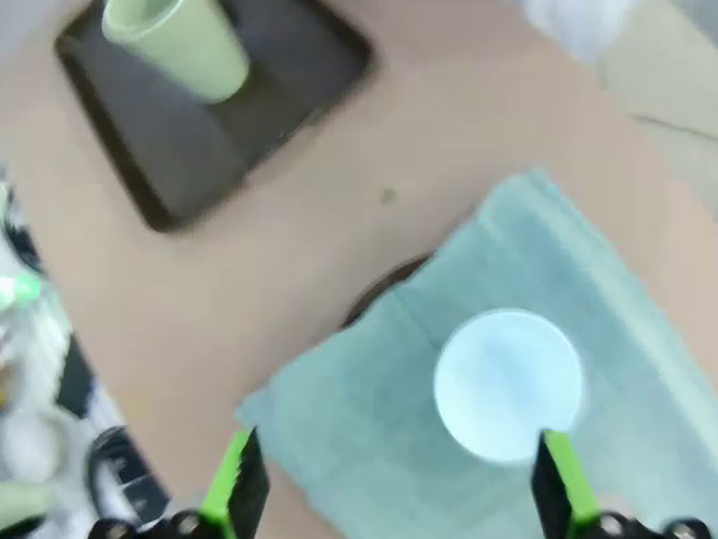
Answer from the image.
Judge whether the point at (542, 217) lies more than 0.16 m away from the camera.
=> yes
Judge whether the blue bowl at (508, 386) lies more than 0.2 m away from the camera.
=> yes
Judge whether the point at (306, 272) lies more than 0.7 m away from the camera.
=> no
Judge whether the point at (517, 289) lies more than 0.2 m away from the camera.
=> yes
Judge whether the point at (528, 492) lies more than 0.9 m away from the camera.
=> no
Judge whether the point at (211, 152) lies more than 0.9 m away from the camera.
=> no
